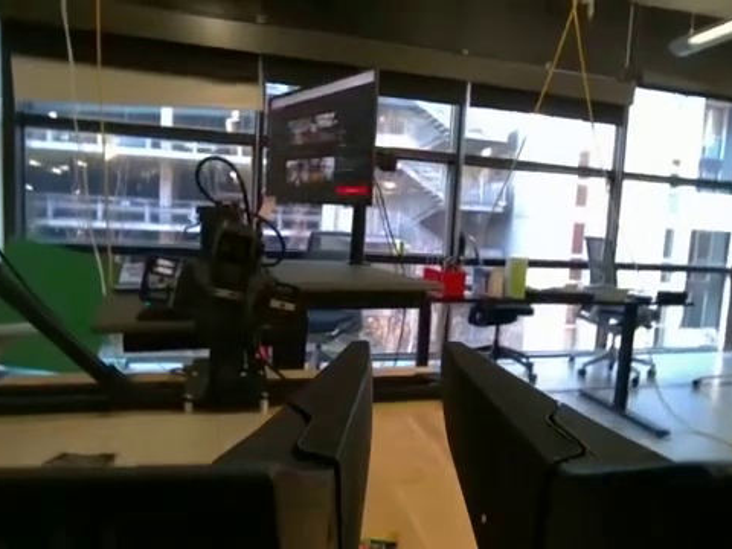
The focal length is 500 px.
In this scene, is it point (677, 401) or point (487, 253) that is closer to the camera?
point (677, 401)

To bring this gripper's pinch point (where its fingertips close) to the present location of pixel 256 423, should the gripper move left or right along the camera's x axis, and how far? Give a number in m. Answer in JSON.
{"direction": "left", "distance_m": 0.160}

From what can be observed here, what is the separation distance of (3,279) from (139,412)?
25.3 centimetres

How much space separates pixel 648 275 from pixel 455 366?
16.842ft

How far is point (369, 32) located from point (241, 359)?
3.41 metres

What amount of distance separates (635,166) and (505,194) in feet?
4.46

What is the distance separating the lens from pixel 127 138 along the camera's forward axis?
3.42m

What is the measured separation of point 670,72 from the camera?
4.25m

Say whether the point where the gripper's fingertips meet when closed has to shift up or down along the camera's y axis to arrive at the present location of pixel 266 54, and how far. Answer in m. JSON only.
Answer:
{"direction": "up", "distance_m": 1.552}

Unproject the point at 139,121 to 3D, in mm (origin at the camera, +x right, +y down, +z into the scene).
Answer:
(-1559, -1055, 3401)

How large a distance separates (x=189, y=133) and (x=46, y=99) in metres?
0.91

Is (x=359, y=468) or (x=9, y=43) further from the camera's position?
(x=9, y=43)

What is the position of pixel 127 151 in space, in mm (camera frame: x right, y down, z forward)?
(-1655, -851, 3426)

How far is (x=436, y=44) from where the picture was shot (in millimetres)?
3707

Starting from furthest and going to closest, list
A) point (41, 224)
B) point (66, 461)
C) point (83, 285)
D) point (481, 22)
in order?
point (481, 22) > point (41, 224) > point (83, 285) > point (66, 461)

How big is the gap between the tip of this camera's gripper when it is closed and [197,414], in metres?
0.67

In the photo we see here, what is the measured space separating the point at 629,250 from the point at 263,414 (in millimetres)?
4551

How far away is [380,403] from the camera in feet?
2.59

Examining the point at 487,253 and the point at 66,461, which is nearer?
the point at 66,461

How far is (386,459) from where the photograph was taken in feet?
1.96

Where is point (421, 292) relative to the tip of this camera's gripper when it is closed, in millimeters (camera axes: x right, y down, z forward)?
(127, 25, 1113)

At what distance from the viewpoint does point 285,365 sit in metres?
1.07

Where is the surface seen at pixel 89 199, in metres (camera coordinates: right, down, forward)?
(-1.904, -0.519, 3.396)

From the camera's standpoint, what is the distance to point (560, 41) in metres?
3.93

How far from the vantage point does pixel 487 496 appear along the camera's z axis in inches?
3.07

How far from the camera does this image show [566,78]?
403.3 centimetres

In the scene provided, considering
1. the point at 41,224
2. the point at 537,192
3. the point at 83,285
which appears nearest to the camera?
the point at 83,285
